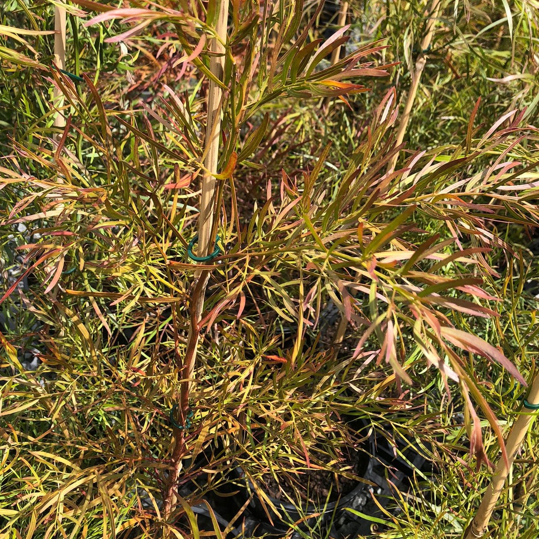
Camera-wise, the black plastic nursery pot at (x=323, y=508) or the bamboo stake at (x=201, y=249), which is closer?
bamboo stake
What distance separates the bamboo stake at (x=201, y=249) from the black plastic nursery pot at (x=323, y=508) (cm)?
56.2
